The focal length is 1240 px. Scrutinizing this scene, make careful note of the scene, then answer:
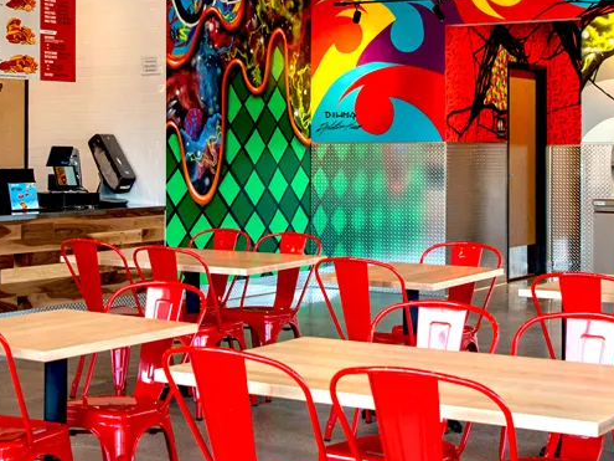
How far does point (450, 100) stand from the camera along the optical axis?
11.7 metres

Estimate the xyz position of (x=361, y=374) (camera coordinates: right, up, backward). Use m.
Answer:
(0.16, -0.43, -3.68)

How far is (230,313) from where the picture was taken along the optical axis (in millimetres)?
6994

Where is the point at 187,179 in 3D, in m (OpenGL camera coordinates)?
(-1.01, 0.43, -10.60)

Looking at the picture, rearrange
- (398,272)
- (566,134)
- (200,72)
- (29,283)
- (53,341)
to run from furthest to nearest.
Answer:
(566,134)
(200,72)
(29,283)
(398,272)
(53,341)

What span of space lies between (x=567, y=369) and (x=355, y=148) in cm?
833

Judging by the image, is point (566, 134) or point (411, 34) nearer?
point (411, 34)

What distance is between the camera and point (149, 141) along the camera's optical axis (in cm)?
1024

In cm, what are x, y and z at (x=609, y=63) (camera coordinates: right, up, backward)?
(258, 142, -1043)

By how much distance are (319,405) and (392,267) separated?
0.86 m

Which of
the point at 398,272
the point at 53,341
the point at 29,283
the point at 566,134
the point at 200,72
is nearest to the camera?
the point at 53,341

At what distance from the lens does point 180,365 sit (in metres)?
3.65

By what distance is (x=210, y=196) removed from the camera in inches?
429

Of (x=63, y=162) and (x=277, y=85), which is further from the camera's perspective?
(x=277, y=85)

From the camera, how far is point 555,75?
13.8m

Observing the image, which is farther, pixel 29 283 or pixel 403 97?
pixel 403 97

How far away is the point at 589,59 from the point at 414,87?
1.78 meters

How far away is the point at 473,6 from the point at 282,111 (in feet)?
6.78

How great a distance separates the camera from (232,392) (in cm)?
329

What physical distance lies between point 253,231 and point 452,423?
203 inches

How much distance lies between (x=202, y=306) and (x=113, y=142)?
3.48 metres

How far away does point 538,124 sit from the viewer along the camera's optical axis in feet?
45.1

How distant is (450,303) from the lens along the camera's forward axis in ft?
14.3
